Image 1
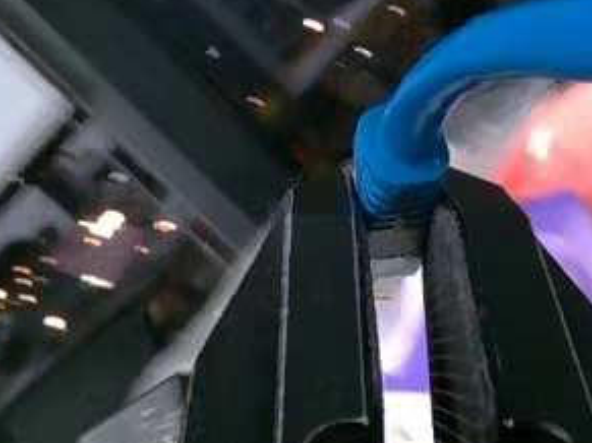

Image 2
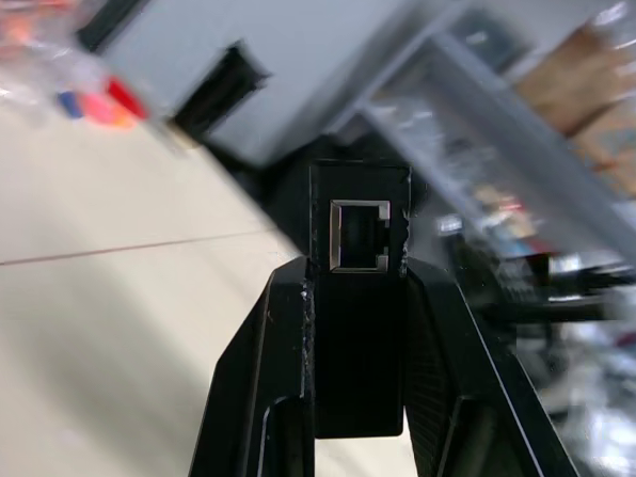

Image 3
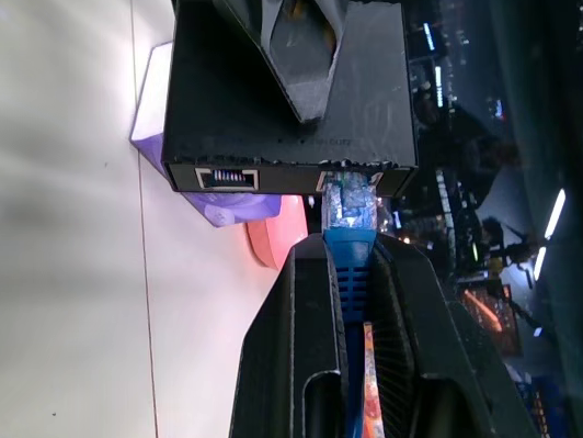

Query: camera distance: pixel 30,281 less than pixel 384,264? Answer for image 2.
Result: no
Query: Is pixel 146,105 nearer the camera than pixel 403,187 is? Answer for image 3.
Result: no
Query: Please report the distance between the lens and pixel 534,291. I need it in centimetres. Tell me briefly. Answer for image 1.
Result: The distance from the camera to pixel 534,291 is 7 centimeters.
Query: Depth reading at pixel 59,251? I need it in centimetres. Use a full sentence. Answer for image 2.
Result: From where the picture was taken, pixel 59,251 is about 26 centimeters away.
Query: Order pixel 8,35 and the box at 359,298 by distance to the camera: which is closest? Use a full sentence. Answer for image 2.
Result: The nearer to the camera, of pixel 8,35 and the box at 359,298, is the box at 359,298.
